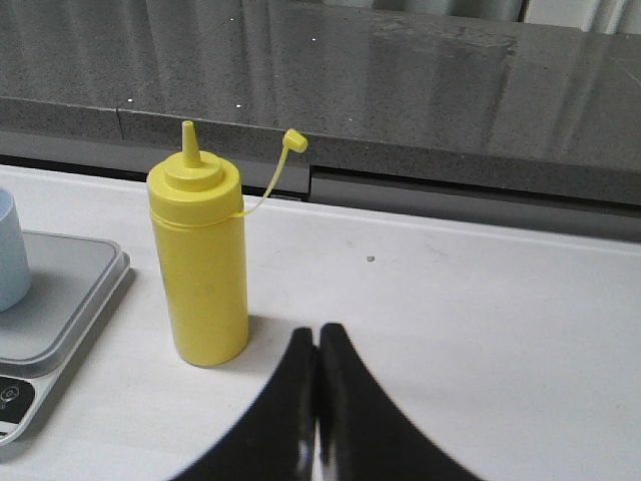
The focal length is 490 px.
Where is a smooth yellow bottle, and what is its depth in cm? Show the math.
Pixel: (196, 205)
Edge pixels: (158, 248), (243, 238)
Size in the image = √((243 - 158)² + (248 - 238)²) = 86 px
Real size ≈ 5.7 cm
Depth = focal length · real size / size in the image = 490 · 5.7 / 86 = 32.5 cm
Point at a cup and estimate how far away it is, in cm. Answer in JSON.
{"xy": [14, 268], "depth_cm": 37.9}
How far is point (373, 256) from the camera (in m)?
0.531
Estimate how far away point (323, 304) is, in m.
0.470
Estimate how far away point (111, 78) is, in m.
0.636
